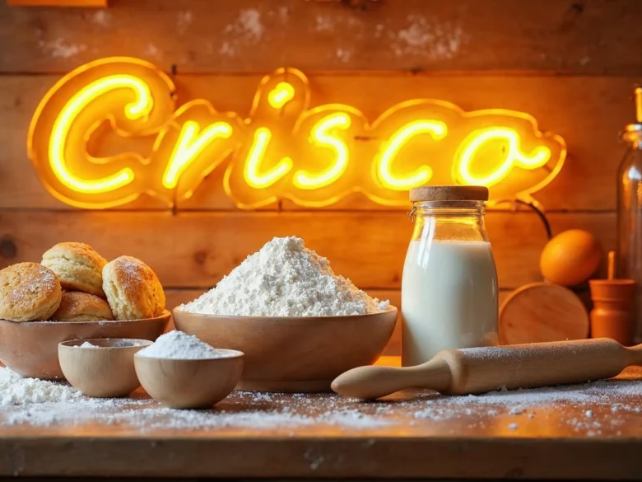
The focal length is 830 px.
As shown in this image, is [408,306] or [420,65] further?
[420,65]

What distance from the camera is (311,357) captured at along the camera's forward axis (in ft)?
3.84

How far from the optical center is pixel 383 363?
1454 millimetres

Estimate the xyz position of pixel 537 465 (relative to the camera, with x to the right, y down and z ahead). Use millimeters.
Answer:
(237, 246, 920)

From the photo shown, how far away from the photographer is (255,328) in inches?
45.5

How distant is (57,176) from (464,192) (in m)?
1.08

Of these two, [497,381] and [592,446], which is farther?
[497,381]

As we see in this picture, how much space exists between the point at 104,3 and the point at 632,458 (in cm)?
156

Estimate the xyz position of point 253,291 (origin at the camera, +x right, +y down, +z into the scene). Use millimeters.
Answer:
(-99, 74, 1222)

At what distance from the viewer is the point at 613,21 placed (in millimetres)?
2010

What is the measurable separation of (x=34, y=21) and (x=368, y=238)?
0.96 metres

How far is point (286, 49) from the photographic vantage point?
2.00m

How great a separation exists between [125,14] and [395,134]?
71cm

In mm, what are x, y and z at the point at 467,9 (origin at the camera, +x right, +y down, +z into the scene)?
(349, -553, 2006)

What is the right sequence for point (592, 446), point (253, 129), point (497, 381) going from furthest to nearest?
point (253, 129), point (497, 381), point (592, 446)

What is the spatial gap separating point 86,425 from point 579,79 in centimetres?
151

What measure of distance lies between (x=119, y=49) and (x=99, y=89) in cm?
12

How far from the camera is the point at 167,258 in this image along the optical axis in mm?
2008

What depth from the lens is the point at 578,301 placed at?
189 cm

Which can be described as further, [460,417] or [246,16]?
[246,16]

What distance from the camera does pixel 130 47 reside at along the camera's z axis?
1994 mm

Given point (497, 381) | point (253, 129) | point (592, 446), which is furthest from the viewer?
point (253, 129)

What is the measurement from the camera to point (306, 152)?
77.3 inches
